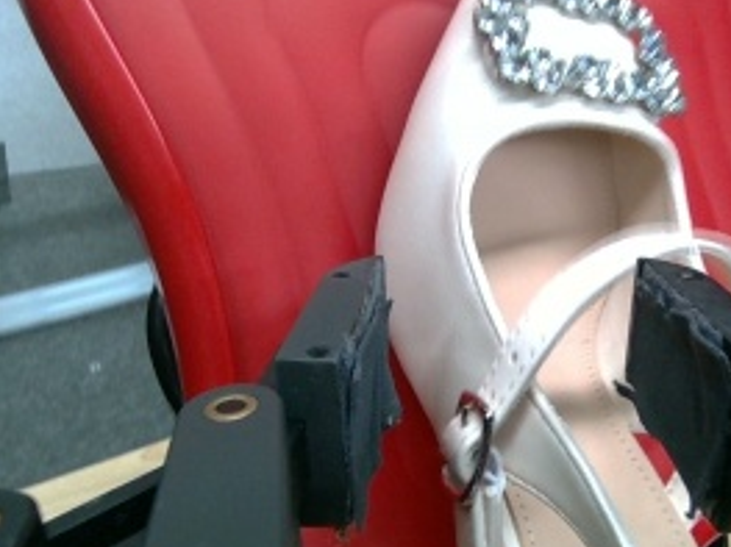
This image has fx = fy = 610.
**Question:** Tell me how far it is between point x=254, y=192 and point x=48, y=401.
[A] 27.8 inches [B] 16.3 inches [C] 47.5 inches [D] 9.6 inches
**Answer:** C

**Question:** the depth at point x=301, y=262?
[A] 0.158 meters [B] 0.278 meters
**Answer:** A

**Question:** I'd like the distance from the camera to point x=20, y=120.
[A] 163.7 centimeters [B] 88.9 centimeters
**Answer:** A

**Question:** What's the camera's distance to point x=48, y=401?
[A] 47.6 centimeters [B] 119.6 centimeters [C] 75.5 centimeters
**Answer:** B

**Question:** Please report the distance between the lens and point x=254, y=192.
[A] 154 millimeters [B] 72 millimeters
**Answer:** A

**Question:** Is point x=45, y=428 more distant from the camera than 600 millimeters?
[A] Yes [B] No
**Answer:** A

